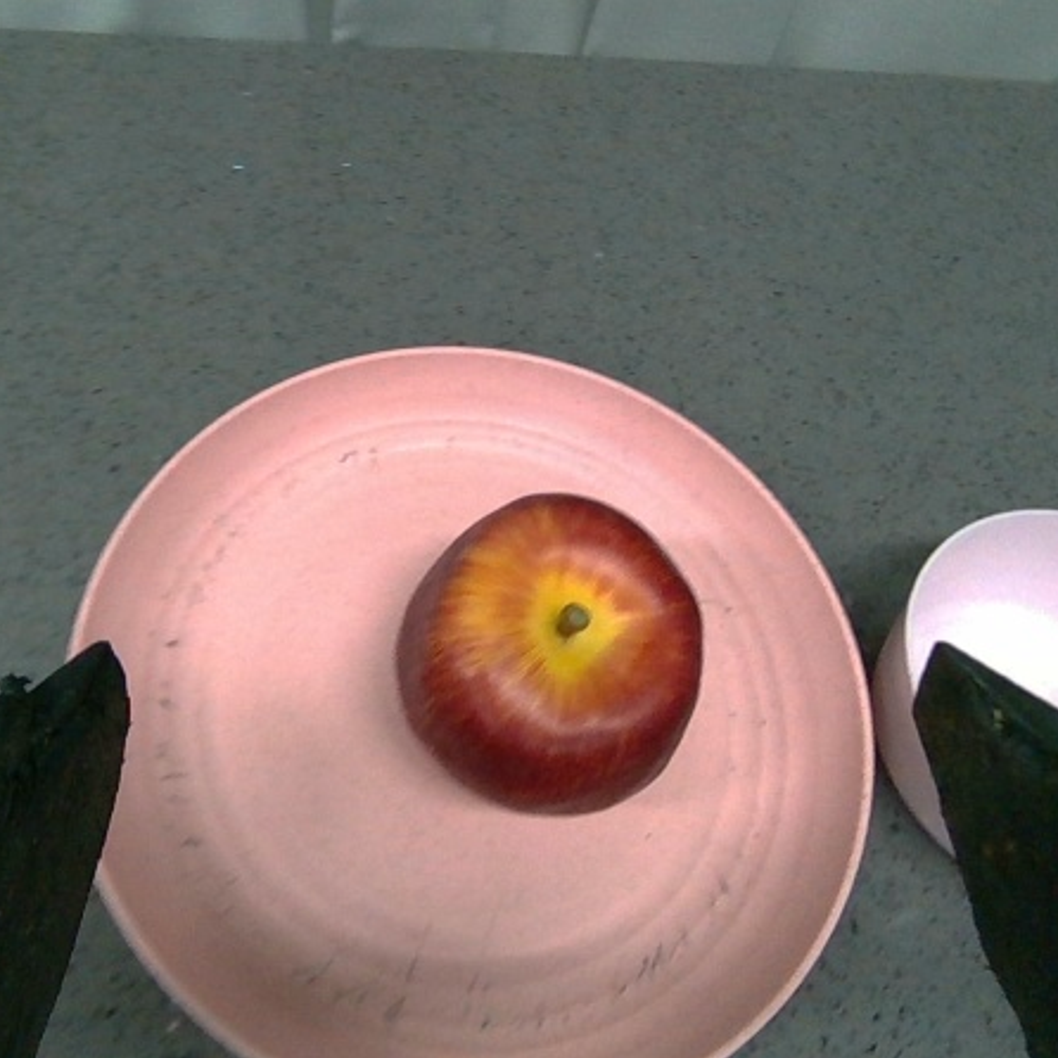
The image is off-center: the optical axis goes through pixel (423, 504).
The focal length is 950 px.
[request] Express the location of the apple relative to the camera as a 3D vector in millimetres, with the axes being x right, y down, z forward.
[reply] (31, 29, 222)
